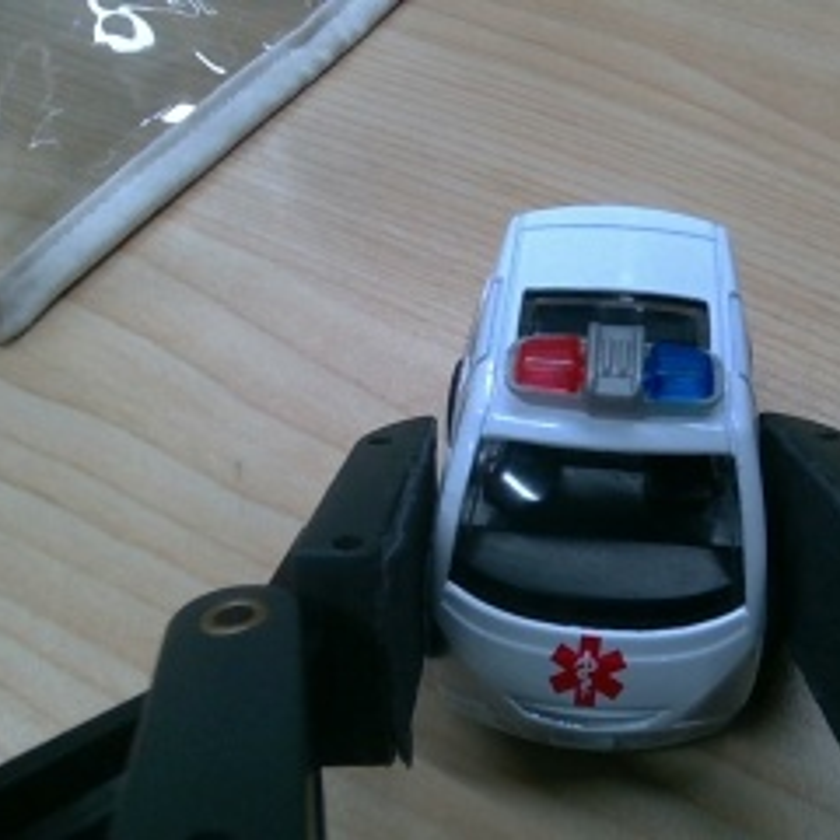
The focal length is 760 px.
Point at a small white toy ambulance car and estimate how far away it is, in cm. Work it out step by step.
Pixel: (600, 551)
Edge pixels: (600, 208), (600, 747)
Span in the image = 747 - 208 = 539 px
Physical span ≈ 6.0 cm
Distance = focal length · physical span / span in the image = 760 · 6.0 / 539 = 8.5 cm
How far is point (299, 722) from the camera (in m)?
0.053
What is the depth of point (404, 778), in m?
0.096
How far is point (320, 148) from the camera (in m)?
0.161
